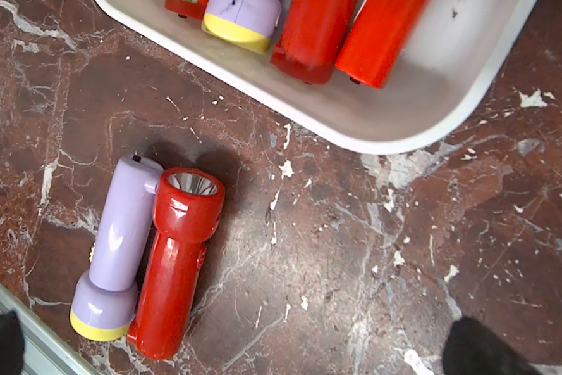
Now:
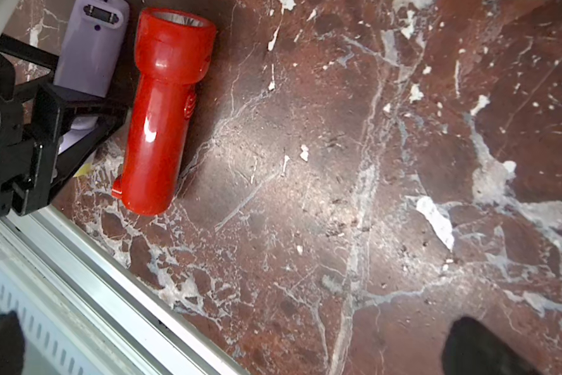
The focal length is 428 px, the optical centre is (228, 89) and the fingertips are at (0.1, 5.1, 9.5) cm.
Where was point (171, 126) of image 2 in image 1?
[183, 277]
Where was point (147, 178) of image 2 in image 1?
[160, 323]
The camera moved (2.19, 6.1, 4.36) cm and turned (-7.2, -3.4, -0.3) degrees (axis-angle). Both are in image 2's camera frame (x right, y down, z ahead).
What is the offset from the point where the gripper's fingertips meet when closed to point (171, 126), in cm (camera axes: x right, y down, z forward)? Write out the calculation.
Match in image 1: (183, 277)
Lens distortion: small, but non-square pixels can throw off triangulation
Estimated depth ≈ 25.8 cm
Right of the camera = (x - centre x) * depth / focal length = (171 - 228) * 25.8 / 428 = -3.4 cm
Down from the camera = (y - centre y) * depth / focal length = (126 - 89) * 25.8 / 428 = 2.2 cm
From the fingertips = (right, down, depth) - fingertips = (-3.4, 2.2, 25.8) - (0.1, 5.1, 9.5) = (-3.5, -2.9, 16.3) cm
Would closing now pinch that exact spot? no
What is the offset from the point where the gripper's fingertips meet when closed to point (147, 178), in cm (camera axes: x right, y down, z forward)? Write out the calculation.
Match in image 1: (160, 323)
Lens distortion: small, but non-square pixels can throw off triangulation
Estimated depth ≈ 26.6 cm
Right of the camera ≈ -5.0 cm
Down from the camera ≈ 5.2 cm
From the fingertips = (right, down, depth) - fingertips = (-5.0, 5.2, 26.6) - (0.1, 5.1, 9.5) = (-5.1, 0.1, 17.1) cm
Would closing now pinch that exact spot? no
